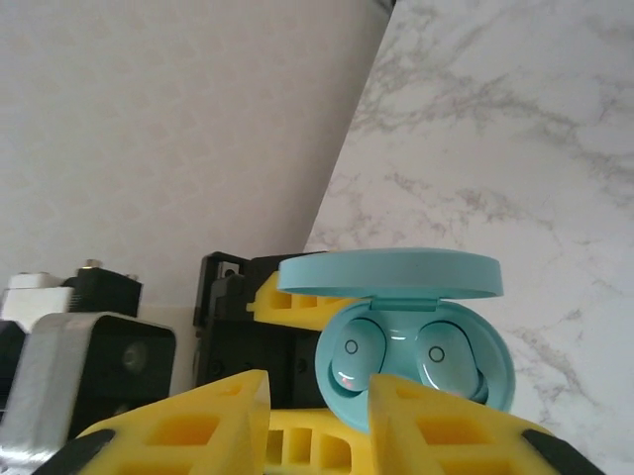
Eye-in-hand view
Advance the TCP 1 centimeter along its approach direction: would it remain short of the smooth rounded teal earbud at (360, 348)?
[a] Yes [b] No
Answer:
a
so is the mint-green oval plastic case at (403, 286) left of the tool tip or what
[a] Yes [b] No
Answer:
b
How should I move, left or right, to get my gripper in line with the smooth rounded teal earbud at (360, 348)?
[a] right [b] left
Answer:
a
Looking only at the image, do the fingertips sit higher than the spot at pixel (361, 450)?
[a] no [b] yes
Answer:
b
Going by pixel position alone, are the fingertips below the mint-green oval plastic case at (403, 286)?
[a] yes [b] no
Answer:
a
